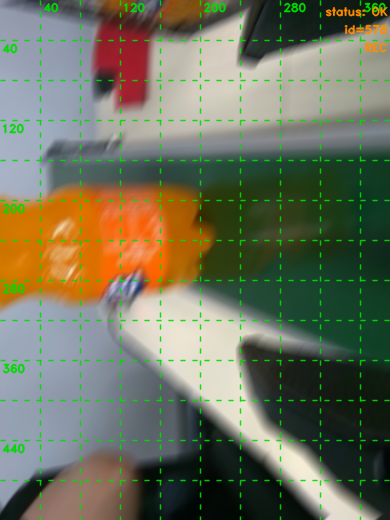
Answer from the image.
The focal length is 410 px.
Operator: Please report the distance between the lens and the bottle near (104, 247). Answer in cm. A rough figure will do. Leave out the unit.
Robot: 22
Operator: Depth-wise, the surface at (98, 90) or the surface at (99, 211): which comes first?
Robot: surface at (99, 211)
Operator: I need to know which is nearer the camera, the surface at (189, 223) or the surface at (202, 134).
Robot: surface at (189, 223)
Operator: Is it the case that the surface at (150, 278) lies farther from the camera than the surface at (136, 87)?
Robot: no
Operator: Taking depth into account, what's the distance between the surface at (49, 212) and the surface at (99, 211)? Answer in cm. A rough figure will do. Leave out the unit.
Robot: 3
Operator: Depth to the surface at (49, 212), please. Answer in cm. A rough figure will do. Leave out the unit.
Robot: 22
